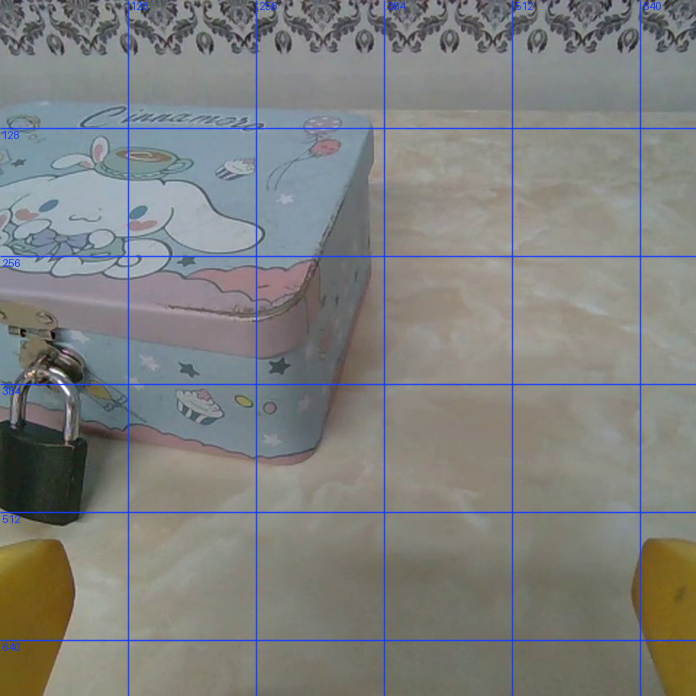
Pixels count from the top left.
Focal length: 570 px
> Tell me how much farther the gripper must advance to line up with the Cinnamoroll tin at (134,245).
10.6 cm
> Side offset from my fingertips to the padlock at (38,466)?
Left: 10.2 cm
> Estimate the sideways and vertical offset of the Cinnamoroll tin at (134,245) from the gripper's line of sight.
Left: 6.8 cm, then up: 2.6 cm
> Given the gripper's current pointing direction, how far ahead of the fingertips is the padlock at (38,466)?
8.2 cm
